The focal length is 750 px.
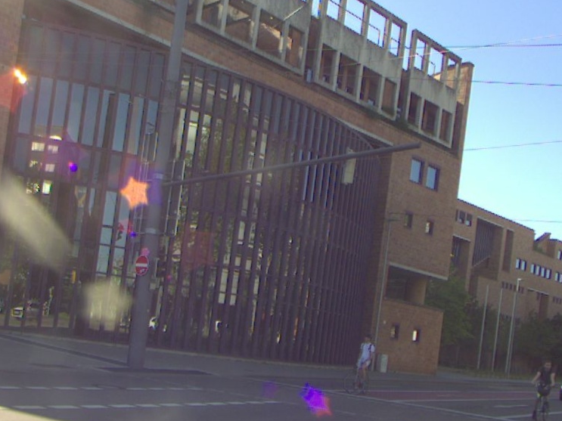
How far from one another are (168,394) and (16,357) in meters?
6.88

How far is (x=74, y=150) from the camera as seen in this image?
94.8ft

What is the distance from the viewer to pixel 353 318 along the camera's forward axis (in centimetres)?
4101

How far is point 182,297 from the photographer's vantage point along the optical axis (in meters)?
30.9

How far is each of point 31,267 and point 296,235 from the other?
1245cm

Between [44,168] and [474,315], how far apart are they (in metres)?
59.7

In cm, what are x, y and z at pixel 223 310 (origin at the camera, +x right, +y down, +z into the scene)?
(-246, 409, 3167)

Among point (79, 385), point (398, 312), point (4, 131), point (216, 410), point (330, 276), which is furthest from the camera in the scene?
point (398, 312)

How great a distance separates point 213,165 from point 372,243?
1611 cm

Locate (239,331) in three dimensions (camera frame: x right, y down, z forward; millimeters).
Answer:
(-1801, 5037, 32067)

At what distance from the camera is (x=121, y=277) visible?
29.1m

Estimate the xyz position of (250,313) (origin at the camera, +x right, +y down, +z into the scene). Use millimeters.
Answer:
(-1321, 4332, 32419)

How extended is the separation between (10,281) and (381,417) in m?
16.8

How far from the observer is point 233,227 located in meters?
32.0

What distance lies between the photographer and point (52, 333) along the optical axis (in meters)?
27.8

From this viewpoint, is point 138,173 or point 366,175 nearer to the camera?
point 138,173

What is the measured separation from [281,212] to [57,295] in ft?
35.8

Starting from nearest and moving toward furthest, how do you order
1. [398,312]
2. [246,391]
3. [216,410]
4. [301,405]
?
[216,410] < [301,405] < [246,391] < [398,312]

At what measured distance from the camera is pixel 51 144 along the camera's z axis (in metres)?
28.6

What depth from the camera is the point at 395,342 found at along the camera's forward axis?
4591 cm

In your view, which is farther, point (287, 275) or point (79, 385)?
point (287, 275)

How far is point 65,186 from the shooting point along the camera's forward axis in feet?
93.7

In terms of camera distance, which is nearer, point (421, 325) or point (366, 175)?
point (366, 175)
